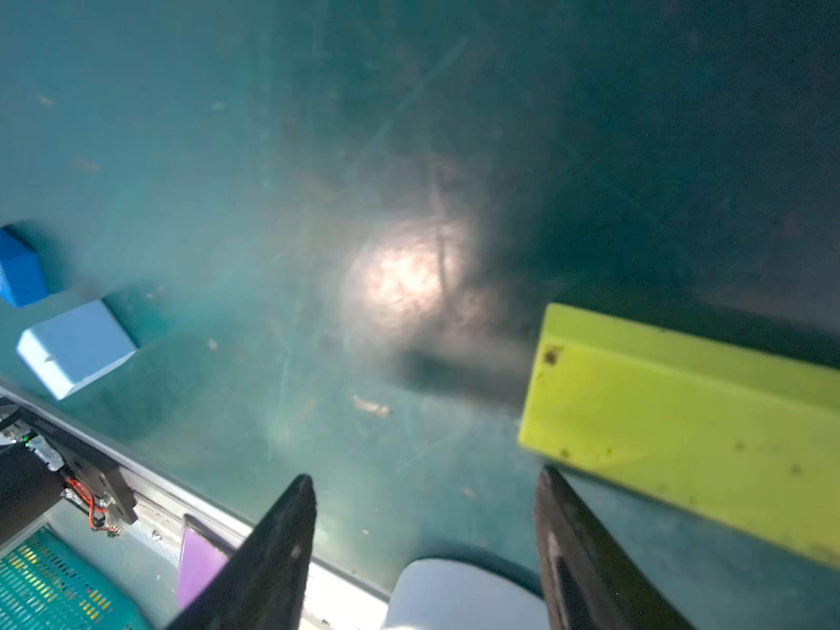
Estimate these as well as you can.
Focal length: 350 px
The lateral move that lines the hand up with the light blue block at (71, 348) is 15.9 centimetres to the left.
The alignment correction needed for the yellow-green block at (771, 442) in the gripper's own frame is 6.4 centimetres to the right and 3.6 centimetres up.
